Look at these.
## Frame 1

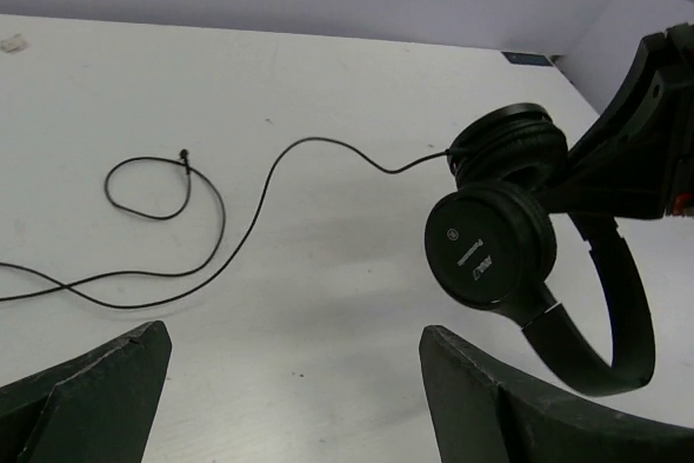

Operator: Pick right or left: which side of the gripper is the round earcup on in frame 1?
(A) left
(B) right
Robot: B
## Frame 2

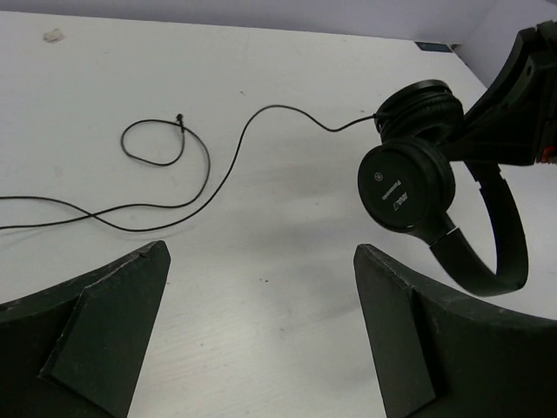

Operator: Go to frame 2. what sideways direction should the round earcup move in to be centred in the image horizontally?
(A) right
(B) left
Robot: B
